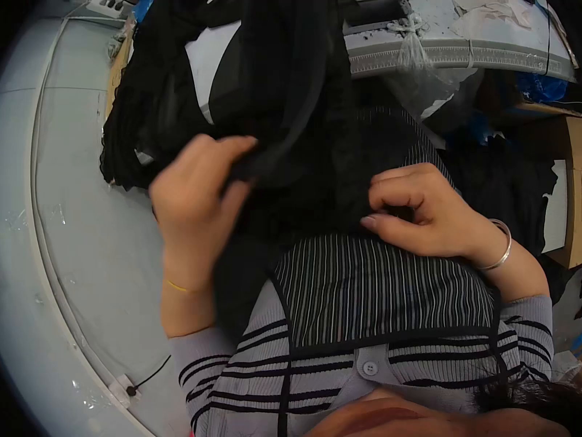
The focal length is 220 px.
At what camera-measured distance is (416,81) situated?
26.7cm

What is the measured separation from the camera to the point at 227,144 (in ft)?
0.524

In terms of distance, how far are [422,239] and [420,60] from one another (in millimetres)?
264

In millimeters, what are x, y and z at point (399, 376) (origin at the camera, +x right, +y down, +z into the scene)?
(80, 123, 127)

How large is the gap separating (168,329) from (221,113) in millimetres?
366

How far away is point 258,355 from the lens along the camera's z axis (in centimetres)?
20.3

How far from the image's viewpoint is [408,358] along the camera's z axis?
0.446 ft

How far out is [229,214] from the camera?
0.189m

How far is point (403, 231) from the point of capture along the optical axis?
17.0 cm

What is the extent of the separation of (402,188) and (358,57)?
0.739 feet

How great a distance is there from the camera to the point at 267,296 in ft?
0.821

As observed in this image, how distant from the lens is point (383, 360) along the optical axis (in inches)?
5.62

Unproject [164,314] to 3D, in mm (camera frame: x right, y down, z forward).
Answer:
(-188, 137, 268)

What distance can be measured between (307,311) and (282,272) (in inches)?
2.55

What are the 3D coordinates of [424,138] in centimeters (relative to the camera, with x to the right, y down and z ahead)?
(27.0, -16.7, 38.0)

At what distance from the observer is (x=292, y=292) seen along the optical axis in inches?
8.74

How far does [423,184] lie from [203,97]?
15.07 inches
